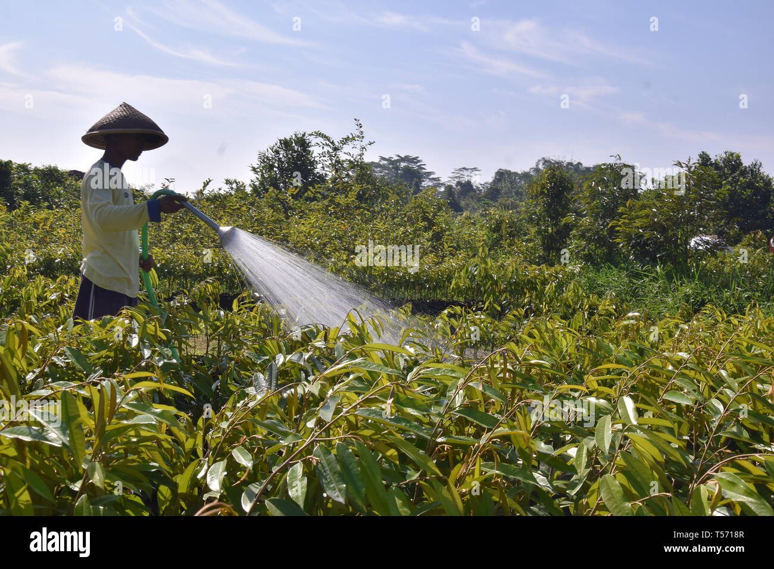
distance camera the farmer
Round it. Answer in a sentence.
The farmer lies at roughly 12 feet from the camera.

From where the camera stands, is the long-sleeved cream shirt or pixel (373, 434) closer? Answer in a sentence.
Checking the long-sleeved cream shirt against pixel (373, 434), the one with less depth is pixel (373, 434).

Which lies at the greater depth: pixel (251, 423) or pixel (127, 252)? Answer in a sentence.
Comparing pixel (127, 252) and pixel (251, 423), the more distant object is pixel (127, 252).

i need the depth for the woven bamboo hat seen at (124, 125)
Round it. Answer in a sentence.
In this image, the depth of the woven bamboo hat seen at (124, 125) is roughly 12 feet.

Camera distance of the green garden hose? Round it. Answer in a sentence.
The camera sees the green garden hose at a depth of 13 feet.

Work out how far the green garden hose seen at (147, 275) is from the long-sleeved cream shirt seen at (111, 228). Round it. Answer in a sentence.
The segment joining the green garden hose seen at (147, 275) and the long-sleeved cream shirt seen at (111, 228) has a length of 1 foot.

